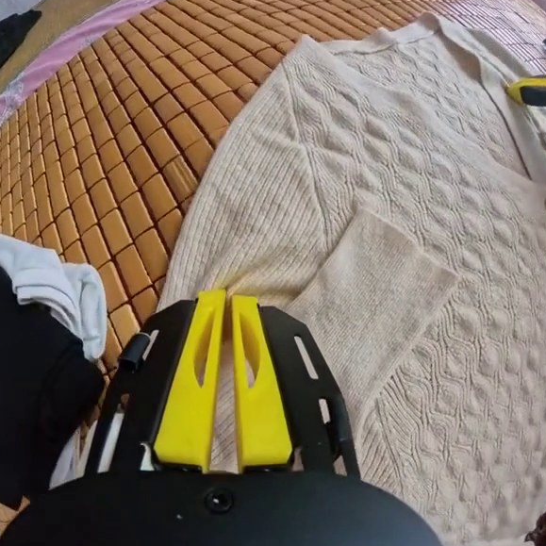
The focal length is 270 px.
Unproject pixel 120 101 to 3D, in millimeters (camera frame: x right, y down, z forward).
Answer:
(-165, -203, 236)

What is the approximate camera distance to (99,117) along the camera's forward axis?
235 millimetres

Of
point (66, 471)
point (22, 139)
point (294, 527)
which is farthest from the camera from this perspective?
point (22, 139)

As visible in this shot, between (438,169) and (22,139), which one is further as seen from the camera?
(22,139)

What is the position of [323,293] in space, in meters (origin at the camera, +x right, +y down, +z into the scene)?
(0.035, 0.014, 0.181)

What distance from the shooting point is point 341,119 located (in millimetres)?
203

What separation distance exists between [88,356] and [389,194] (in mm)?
267

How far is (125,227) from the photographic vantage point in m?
0.202

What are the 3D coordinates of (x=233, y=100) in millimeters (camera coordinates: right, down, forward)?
(-31, -163, 220)

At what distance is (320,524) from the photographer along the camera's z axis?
3.9 centimetres

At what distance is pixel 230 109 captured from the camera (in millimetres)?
217

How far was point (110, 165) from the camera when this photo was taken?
217 millimetres

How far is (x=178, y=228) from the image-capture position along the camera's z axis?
0.197 metres

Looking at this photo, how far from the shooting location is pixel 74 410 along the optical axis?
14.6 cm

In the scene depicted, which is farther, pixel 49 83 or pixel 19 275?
pixel 49 83

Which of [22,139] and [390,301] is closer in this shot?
[390,301]

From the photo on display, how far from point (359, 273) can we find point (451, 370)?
0.097 metres

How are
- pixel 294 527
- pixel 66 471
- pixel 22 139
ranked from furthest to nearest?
pixel 22 139 → pixel 66 471 → pixel 294 527

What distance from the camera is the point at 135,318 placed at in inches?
7.40

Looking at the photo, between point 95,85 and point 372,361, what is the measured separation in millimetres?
439

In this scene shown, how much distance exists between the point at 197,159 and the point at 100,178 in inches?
4.12

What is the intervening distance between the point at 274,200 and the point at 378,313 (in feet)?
0.349

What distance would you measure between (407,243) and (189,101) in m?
0.231
